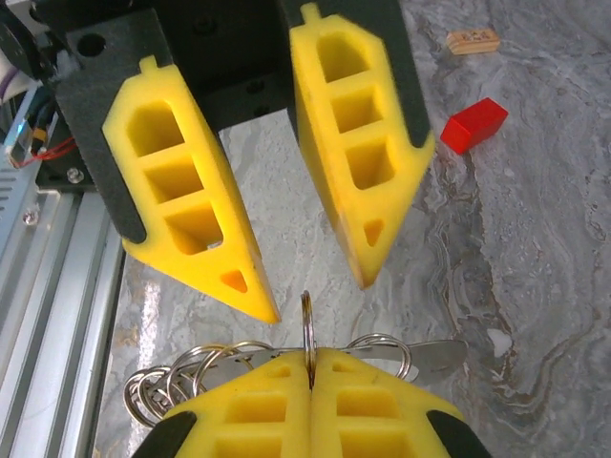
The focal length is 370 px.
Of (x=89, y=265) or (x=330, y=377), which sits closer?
(x=330, y=377)

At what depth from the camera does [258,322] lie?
28.3 centimetres

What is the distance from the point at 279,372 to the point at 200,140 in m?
0.05

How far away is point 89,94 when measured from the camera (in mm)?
80

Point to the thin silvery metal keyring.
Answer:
(307, 322)

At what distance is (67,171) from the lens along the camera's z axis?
333 mm

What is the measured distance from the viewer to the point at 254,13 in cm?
9.8

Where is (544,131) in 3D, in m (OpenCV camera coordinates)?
(0.265, -0.109, 0.411)

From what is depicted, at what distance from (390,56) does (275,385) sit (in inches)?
2.98

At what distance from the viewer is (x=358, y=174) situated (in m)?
0.10

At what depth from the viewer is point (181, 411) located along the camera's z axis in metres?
0.07

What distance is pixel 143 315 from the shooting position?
11.02 inches

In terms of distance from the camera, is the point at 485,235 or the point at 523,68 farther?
the point at 523,68

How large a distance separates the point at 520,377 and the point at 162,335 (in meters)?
0.27

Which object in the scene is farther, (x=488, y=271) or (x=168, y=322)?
(x=488, y=271)

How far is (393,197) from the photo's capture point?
8.7cm

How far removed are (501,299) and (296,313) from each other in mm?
169

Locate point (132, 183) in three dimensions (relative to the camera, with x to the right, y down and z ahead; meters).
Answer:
(-0.038, -0.010, 0.081)
